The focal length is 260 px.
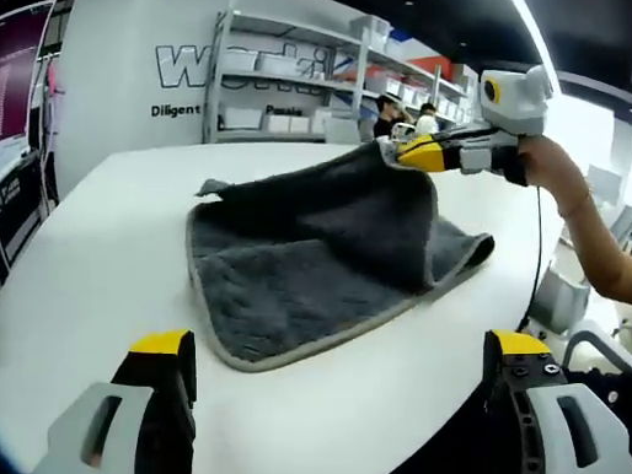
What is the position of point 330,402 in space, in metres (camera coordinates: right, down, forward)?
(0.007, 0.102, 0.138)

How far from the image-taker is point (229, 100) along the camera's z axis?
2.384 m

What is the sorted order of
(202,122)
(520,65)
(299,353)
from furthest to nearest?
(520,65)
(202,122)
(299,353)

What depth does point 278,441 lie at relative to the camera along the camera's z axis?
0.110 meters

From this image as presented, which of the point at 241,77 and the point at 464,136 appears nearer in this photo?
the point at 464,136

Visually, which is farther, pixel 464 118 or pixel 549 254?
pixel 464 118

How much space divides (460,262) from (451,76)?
572.6 cm

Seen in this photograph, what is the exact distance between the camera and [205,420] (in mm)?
114

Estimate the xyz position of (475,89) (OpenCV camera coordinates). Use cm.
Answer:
(336.6, -316.1, 414.8)

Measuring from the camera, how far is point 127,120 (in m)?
1.841

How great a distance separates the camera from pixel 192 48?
74.50 inches

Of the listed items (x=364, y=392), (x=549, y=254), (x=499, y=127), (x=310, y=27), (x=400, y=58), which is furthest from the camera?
(x=400, y=58)

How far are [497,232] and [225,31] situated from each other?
2298 mm

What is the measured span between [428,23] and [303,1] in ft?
6.844

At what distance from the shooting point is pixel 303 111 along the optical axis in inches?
114.67

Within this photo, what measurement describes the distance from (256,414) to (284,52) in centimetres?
322.8

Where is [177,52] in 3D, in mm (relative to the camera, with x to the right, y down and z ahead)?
(-1433, -1785, 1829)

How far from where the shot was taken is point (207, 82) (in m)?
2.164

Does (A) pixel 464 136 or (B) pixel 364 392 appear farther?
(A) pixel 464 136

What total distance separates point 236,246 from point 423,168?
8.54 inches

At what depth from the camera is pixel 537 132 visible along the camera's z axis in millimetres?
180

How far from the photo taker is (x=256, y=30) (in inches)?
79.77

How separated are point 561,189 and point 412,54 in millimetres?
4718
